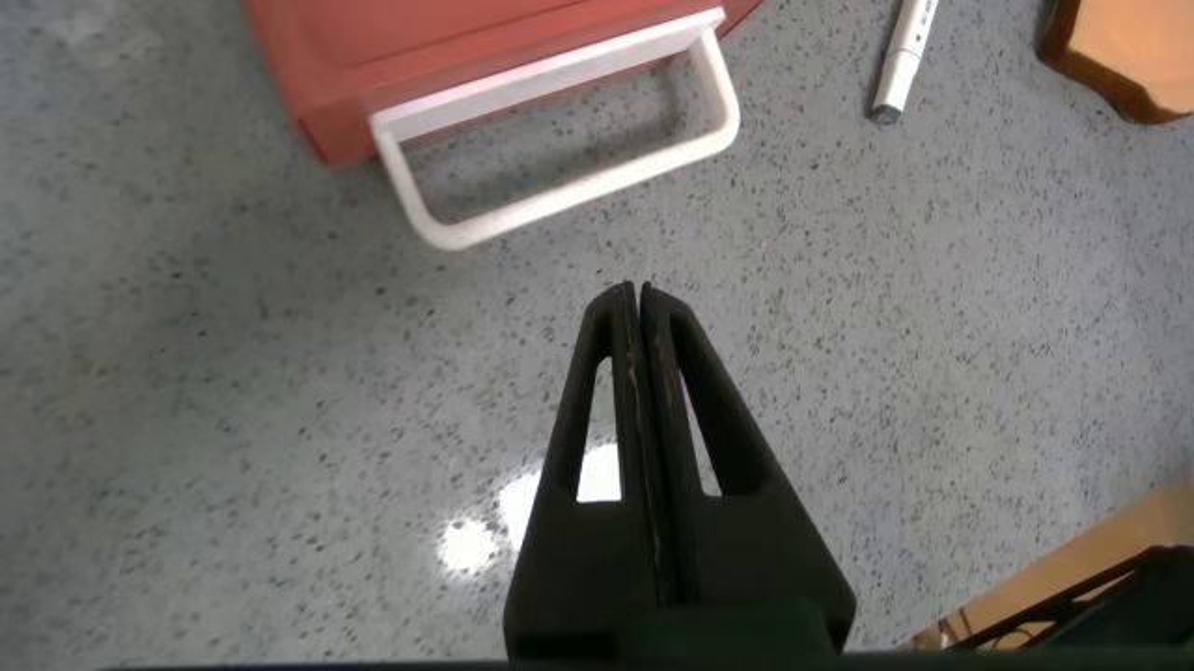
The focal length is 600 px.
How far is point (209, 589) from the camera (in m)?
0.25
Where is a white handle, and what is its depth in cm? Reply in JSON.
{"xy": [482, 95], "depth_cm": 22.1}
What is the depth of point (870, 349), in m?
0.33
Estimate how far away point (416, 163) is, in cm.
26.7
